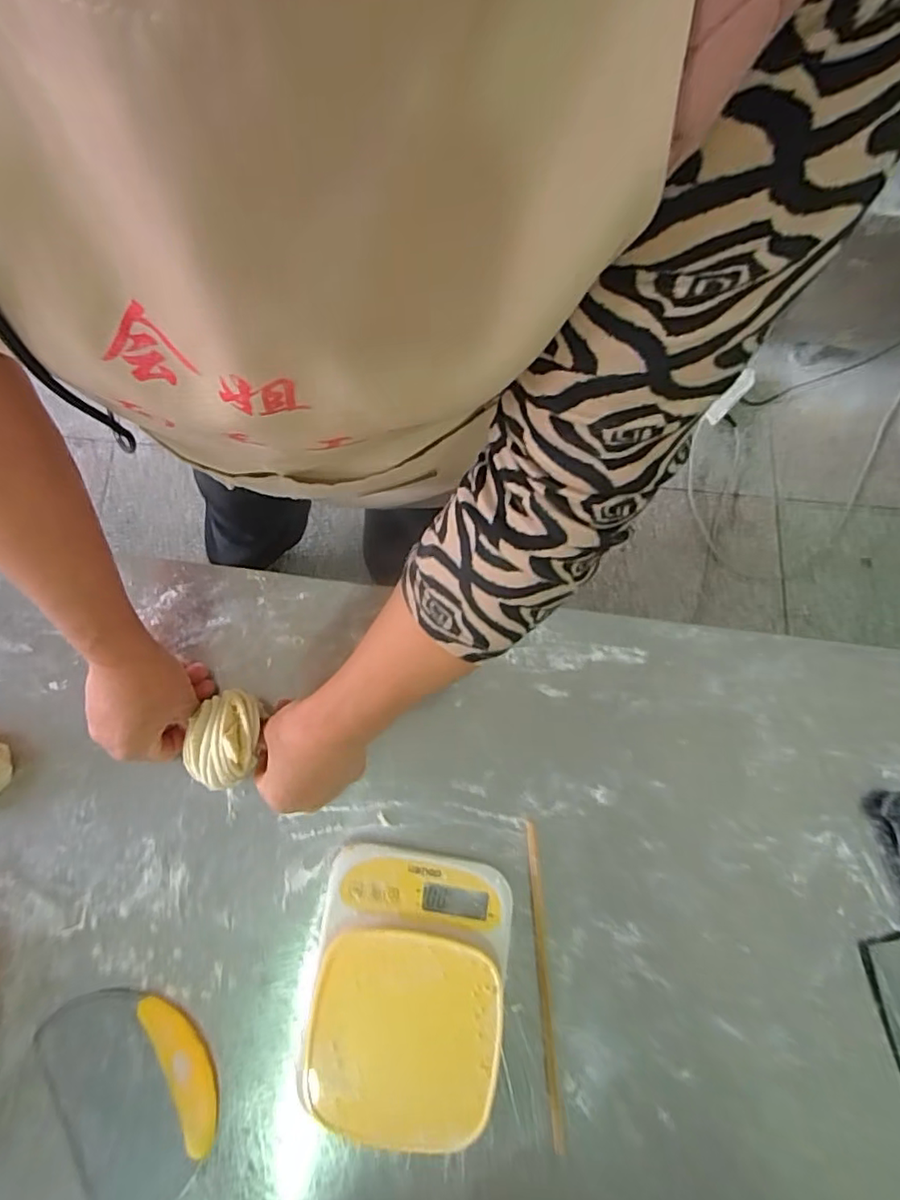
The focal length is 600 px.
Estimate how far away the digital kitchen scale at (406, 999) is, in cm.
46.6
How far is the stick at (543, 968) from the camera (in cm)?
48.2
